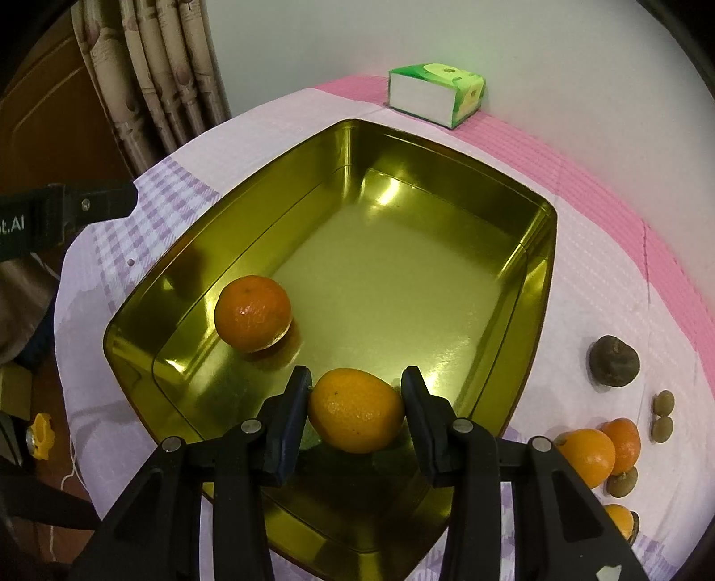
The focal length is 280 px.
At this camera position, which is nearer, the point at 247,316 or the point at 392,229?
the point at 247,316

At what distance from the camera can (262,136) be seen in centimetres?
26.3

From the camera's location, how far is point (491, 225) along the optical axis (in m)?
0.19

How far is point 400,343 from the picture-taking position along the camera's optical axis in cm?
15.0

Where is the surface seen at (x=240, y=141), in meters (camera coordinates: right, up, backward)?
(-0.135, 0.189, -0.260)

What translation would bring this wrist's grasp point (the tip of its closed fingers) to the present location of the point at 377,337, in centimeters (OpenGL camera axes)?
(1.1, 1.7, -2.2)

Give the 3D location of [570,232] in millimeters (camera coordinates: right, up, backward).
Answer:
(206, 68, -198)

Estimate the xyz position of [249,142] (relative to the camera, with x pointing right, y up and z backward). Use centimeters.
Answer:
(-12.1, 18.2, -25.7)

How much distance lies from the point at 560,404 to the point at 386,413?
4.86 inches

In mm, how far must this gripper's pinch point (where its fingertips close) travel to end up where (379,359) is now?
21

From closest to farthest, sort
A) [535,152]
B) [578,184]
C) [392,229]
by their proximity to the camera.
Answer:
[392,229], [578,184], [535,152]

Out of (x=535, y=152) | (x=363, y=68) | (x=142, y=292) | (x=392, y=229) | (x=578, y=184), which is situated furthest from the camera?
(x=363, y=68)

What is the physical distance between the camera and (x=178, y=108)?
633 mm

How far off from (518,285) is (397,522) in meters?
0.16

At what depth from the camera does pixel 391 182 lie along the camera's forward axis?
0.21 meters

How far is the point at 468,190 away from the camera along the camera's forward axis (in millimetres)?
180

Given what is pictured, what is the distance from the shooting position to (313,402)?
0.337 feet

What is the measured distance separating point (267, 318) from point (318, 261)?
6.2 cm

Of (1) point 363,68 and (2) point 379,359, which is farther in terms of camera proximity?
(1) point 363,68

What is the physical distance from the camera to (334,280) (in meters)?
0.17

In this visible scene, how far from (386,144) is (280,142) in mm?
133

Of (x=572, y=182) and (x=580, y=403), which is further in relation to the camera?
(x=572, y=182)

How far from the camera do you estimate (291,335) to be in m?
0.15

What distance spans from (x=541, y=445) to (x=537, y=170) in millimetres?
319

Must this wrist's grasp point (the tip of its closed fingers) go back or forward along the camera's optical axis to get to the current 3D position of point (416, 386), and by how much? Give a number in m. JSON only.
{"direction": "back", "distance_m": 0.030}

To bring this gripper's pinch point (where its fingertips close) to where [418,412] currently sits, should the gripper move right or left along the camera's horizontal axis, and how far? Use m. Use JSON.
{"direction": "right", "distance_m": 0.021}

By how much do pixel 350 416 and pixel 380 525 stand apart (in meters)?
0.07
